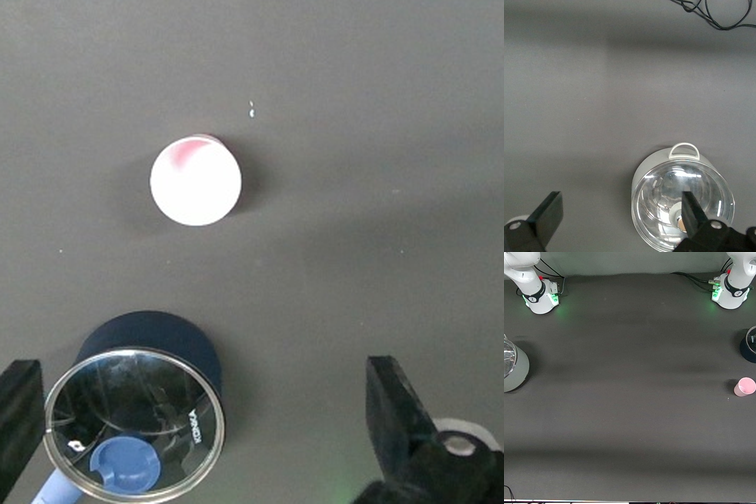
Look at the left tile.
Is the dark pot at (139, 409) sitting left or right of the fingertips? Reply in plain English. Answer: Left, no doubt.
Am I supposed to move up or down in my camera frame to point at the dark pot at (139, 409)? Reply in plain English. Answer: It's down.
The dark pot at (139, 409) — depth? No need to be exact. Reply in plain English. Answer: It's 51 centimeters away.
